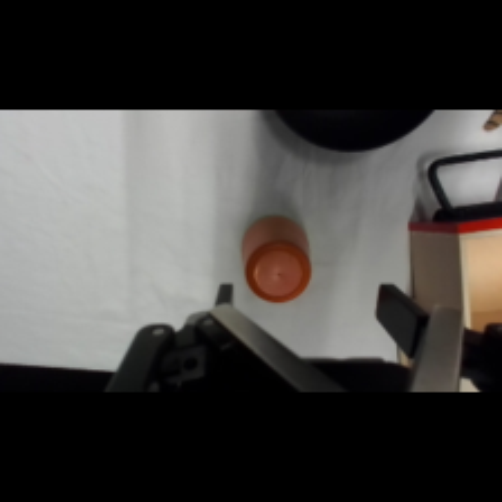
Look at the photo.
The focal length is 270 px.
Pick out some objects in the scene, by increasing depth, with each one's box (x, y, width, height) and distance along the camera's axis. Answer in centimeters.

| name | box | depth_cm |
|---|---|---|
| orange cup | [242, 217, 70, 86] | 25.2 |
| wooden box | [410, 220, 92, 112] | 25.7 |
| black bowl | [278, 110, 157, 42] | 28.5 |

